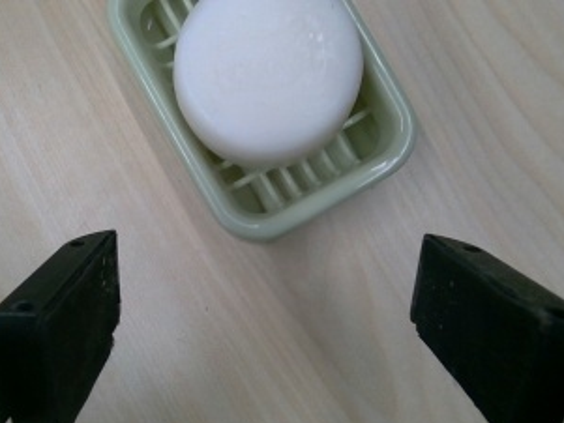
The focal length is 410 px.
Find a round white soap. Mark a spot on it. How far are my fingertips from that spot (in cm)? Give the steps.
Where the fingertips would meet: pixel (258, 248), depth ≈ 11.2 cm
Round white soap: pixel (268, 51), depth ≈ 13.3 cm
Forward = object depth − fingertip depth = 13.3 − 11.2 = 2.1 cm
Right of the fingertips ≈ 0.5 cm
Down from the fingertips ≈ -6.3 cm
Straight-line distance = √(forward² + right² + down²) = √(2.1² + 0.5² + (-6.3)²) = 6.7 cm
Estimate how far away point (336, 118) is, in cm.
13.4
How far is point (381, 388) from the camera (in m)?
0.18
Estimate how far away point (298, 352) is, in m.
0.18
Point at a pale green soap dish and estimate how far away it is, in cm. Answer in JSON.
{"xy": [263, 201], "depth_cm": 16.8}
